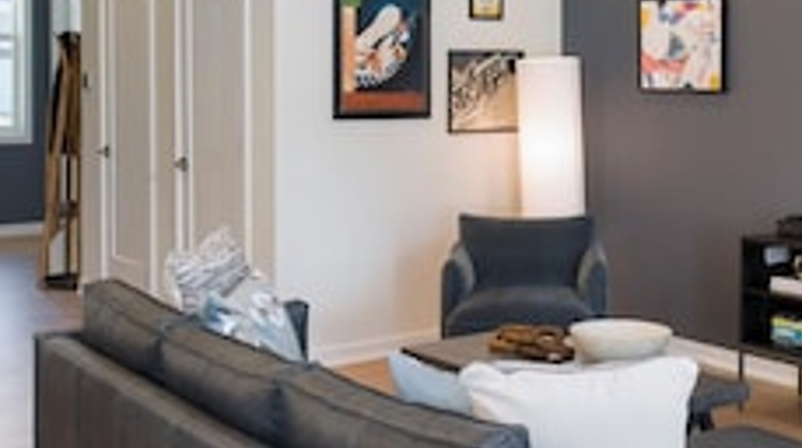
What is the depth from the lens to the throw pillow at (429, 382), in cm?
271.3
